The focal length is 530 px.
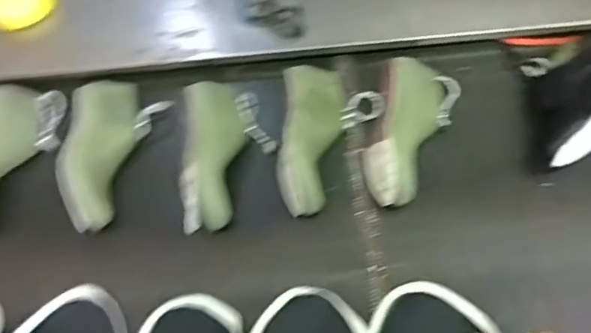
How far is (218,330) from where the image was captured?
711 millimetres

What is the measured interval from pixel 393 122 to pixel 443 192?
0.422 ft

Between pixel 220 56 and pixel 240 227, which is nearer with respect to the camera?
pixel 240 227

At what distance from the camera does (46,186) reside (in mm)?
833

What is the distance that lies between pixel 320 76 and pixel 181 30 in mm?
270

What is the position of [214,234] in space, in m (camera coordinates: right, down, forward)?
(-0.121, 0.102, 0.788)

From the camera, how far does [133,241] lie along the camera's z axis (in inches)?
31.65

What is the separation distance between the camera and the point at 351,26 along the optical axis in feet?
2.85

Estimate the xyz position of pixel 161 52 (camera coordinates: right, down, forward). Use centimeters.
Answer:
(-23.0, -19.5, 90.3)

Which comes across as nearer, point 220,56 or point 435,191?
point 435,191

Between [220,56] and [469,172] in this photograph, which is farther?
[220,56]

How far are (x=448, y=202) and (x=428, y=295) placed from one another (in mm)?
139

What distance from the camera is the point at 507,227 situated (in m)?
0.75

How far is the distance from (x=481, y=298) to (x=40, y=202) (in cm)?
67.6

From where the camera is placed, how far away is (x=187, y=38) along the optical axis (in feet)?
2.96

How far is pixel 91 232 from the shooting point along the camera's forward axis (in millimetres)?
762

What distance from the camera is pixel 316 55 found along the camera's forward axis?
2.901 ft

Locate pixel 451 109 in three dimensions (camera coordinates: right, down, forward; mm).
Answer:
(248, -90, 833)

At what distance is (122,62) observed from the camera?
0.90 metres

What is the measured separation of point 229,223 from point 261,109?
19.5cm

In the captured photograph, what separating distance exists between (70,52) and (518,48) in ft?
2.49
